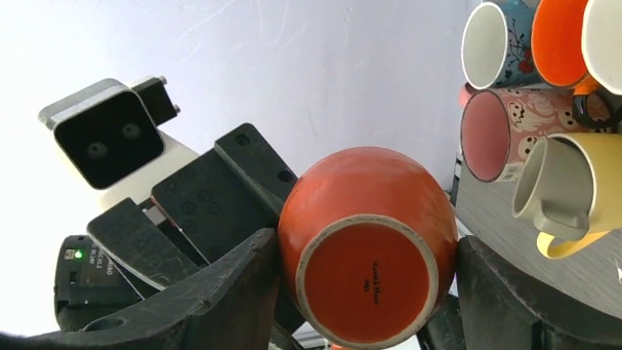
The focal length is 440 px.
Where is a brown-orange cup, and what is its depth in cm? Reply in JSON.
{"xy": [366, 227], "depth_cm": 11.8}
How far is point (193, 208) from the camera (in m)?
0.21
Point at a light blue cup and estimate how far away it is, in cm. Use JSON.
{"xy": [496, 38], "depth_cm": 41.4}
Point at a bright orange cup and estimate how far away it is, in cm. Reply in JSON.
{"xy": [556, 28], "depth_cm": 36.4}
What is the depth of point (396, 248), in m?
0.12
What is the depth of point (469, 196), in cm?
68.6
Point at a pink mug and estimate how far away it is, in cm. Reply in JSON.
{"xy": [508, 115], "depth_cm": 37.5}
